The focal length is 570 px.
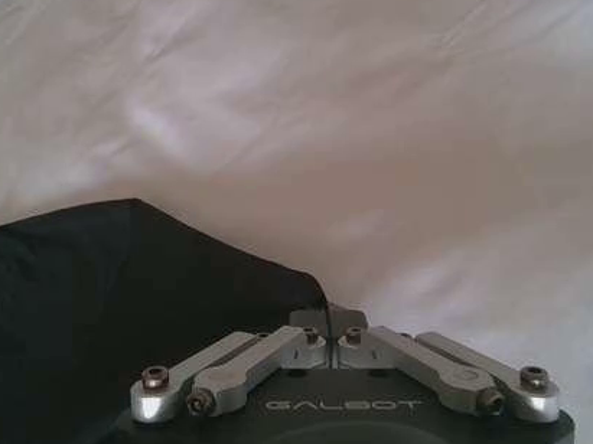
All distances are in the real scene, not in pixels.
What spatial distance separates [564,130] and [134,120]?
13.28 inches

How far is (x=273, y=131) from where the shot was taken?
1.187ft

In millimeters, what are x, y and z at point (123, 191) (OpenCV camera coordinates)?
(-128, -23, 419)

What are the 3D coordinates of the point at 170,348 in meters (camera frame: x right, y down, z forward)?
(-0.065, 0.065, 0.296)

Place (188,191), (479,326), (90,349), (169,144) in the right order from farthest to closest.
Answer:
(169,144) → (188,191) → (90,349) → (479,326)

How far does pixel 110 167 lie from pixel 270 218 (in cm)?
18.9

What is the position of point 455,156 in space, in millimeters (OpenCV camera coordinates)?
(76, -32, 271)

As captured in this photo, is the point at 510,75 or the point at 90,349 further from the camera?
the point at 90,349

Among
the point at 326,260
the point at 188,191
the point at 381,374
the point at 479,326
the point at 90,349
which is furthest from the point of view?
the point at 188,191

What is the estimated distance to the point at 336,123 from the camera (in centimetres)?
33.4

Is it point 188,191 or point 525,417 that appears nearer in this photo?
point 525,417

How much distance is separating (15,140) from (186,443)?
0.546 meters

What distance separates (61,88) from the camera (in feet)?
1.926

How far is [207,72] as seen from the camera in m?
0.446

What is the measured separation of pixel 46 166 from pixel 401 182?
35.3cm

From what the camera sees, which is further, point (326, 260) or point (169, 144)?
point (169, 144)

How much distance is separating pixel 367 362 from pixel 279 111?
239 millimetres

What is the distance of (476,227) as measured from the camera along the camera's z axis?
0.785 ft

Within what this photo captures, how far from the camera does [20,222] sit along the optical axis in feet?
1.435

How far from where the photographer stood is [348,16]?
0.387 metres

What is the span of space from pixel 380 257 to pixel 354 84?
0.134 meters

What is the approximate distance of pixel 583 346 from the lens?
187 millimetres

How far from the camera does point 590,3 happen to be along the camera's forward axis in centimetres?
27.8
